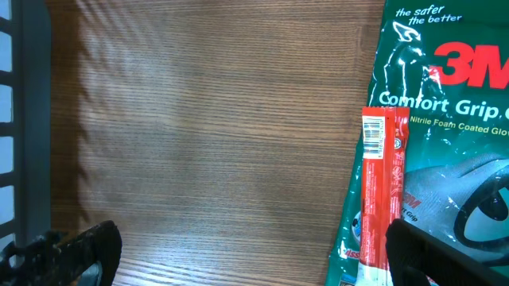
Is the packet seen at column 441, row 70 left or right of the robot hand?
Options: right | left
right
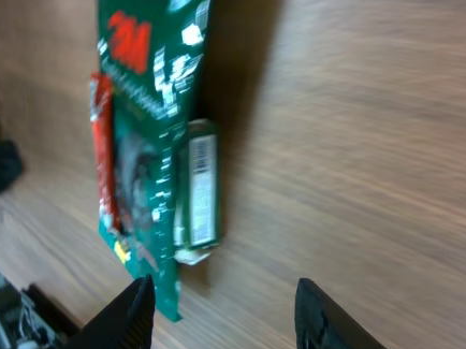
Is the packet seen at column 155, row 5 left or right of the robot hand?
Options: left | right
left
